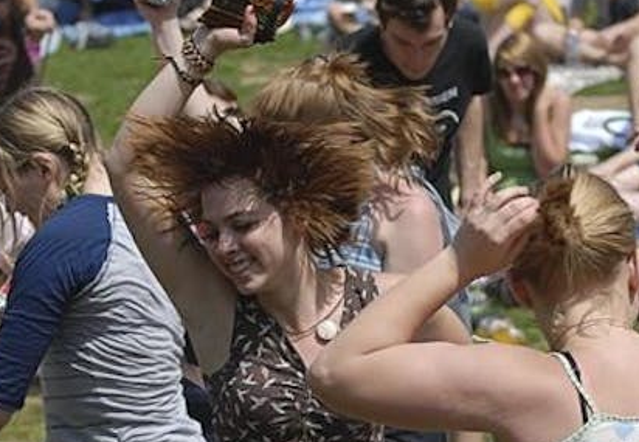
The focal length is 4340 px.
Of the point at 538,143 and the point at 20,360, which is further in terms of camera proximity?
the point at 538,143

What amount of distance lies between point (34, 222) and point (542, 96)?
31.8ft

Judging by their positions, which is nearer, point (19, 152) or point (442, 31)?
point (19, 152)

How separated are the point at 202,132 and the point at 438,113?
373cm

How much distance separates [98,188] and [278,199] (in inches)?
40.2

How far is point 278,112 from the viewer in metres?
8.82

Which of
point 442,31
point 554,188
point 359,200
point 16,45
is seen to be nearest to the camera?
point 554,188

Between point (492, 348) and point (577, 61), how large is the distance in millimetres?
16556

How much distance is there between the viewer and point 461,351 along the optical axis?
6811 mm

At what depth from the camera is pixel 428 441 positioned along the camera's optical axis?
9.93 metres

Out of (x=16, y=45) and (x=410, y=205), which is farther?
(x=16, y=45)

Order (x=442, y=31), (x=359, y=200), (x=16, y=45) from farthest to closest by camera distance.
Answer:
(x=16, y=45) > (x=442, y=31) > (x=359, y=200)

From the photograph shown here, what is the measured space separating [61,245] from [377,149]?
2.92 feet

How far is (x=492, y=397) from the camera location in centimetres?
667

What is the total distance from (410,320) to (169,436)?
2.14m

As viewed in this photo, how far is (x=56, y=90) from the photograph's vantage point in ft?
30.5

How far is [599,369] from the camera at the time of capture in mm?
6804

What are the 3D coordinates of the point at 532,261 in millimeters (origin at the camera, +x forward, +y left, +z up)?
(6923, -340, -64)

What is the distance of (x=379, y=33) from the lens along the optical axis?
39.4 ft

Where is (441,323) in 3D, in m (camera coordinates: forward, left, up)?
(8.09, -0.23, -0.19)

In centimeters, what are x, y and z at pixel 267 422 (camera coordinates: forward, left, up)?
(807, 10, -37)

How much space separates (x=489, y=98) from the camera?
18.8m

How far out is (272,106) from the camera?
886cm
